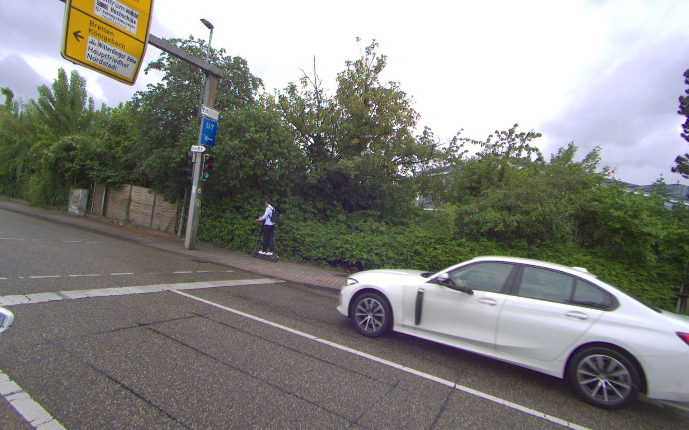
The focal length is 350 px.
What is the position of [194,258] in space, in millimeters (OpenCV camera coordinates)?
(-4734, 1014, 11048)

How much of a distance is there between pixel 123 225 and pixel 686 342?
64.9ft

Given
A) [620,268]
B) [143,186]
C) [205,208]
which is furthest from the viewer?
[143,186]

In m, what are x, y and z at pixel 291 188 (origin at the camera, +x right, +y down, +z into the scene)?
(-2.12, -1.36, 13.82)

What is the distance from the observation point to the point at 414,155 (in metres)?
15.8

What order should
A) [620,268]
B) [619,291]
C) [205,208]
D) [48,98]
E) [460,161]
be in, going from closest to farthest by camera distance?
[619,291] → [620,268] → [205,208] → [460,161] → [48,98]

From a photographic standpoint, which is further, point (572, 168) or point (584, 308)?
point (572, 168)

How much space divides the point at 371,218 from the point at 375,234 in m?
1.13

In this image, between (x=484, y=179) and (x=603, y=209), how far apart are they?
4.34 meters

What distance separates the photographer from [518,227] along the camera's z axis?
11556 mm

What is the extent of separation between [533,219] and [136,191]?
56.7 ft

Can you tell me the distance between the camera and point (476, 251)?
11.8m

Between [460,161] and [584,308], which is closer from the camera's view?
[584,308]

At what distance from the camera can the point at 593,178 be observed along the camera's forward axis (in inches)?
571

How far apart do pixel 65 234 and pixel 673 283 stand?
2066 cm

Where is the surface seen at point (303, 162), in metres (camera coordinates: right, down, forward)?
(-1.59, -2.23, 13.19)

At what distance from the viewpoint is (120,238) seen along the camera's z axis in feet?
44.2

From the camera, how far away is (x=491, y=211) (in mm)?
11874

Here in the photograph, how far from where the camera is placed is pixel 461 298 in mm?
4655

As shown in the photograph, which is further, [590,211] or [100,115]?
[100,115]

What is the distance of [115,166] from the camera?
724 inches

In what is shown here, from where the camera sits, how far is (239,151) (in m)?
11.5

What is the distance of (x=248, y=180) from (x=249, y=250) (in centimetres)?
246
